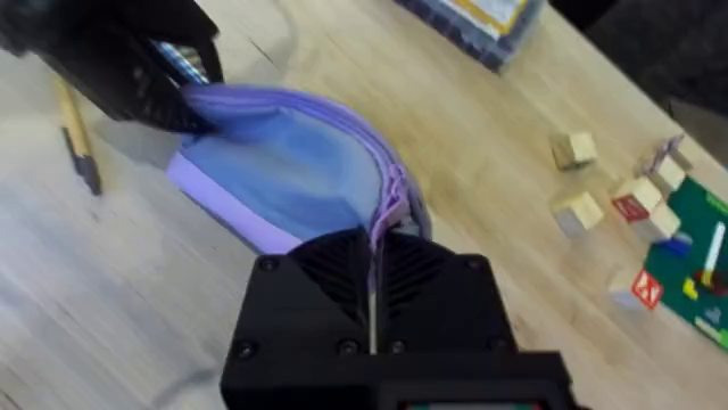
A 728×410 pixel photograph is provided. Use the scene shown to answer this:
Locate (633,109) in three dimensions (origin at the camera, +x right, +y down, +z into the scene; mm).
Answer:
(325, -110, 511)

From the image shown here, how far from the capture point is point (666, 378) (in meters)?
0.426

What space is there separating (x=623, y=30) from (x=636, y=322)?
76.34 inches

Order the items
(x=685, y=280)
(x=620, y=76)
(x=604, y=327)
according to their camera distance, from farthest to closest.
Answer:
(x=620, y=76)
(x=685, y=280)
(x=604, y=327)

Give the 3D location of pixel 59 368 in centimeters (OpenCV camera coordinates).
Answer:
(-22.9, 12.6, 30.8)

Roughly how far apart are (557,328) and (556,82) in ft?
0.920

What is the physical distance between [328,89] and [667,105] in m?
1.894

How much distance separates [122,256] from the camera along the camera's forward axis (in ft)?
1.105

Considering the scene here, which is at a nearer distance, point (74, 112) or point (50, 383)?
point (50, 383)

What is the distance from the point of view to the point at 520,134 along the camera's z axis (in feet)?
1.513

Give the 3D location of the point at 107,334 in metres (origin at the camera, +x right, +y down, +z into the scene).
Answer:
(-0.202, 0.104, 0.321)

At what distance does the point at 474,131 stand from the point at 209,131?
0.278 metres

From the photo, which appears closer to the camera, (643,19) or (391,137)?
(391,137)

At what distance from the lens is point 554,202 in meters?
0.449

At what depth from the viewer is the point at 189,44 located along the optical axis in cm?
27.1

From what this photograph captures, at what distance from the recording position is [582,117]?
0.489 meters

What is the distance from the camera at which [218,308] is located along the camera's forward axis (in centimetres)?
34.4

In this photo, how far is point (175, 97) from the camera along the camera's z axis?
0.887 ft

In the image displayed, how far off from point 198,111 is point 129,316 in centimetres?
17.5

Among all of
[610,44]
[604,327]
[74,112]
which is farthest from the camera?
[610,44]

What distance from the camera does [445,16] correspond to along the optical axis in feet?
1.463

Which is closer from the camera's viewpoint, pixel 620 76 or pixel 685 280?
pixel 685 280

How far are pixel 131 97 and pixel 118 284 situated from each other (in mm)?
162
